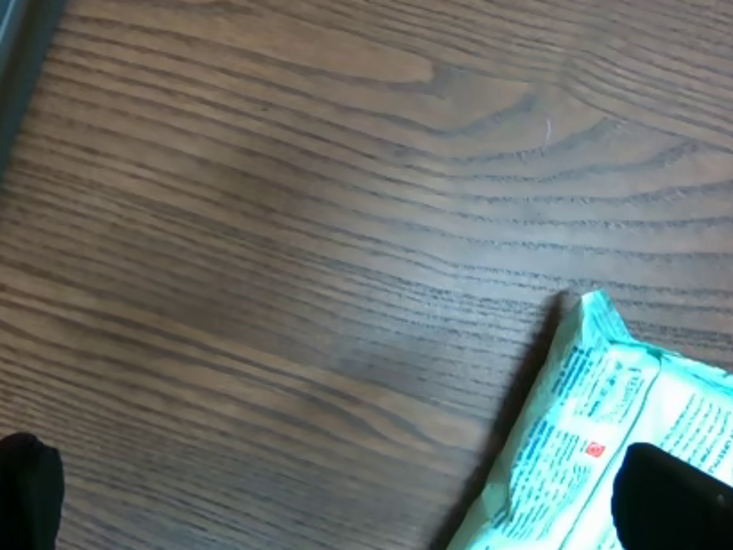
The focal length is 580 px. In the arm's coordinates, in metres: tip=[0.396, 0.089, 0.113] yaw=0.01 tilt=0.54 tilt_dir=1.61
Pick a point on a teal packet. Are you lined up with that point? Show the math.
Teal packet: at (622, 395)
Spot straight below the gripper: (333, 381)
Error right in the picture ≈ 0.091 m
Error up in the picture ≈ 0.000 m
Picture right, in the arm's axes = (cos(yaw), sin(yaw)) = (cos(0.01), sin(0.01)) = (1.000, 0.010)
Picture up, in the arm's axes = (-sin(yaw), cos(yaw)) = (-0.010, 1.000)
Move = error right · picture right + error up · picture up = 0.091 · (1.000, 0.010) + 0.000 · (-0.010, 1.000) = (0.091, 0.001) m
Target = tip + move = (0.396, 0.089) + (0.091, 0.001) = (0.487, 0.090) m
Distance to move = √(0.091² + 0.001²) = 0.091 m
Lined up (within 0.02 m)? 0.091 ≥ 0.02, so no
